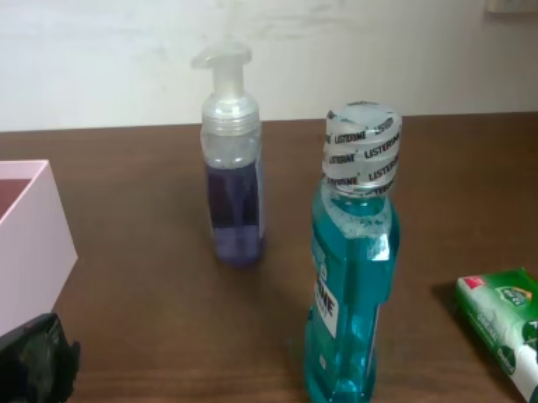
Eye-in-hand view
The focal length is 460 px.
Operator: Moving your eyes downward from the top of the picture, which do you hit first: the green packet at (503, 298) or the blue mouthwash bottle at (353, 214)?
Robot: The blue mouthwash bottle.
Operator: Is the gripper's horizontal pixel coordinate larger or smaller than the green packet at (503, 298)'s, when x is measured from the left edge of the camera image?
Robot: Smaller.
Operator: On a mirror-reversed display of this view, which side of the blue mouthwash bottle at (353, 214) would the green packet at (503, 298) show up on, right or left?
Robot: Left.
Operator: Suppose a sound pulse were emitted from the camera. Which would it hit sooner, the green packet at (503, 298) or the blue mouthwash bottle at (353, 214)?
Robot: The blue mouthwash bottle.
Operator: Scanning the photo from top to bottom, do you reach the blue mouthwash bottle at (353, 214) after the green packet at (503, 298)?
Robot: No.
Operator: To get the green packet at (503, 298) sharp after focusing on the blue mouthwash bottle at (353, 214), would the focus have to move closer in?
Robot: No.
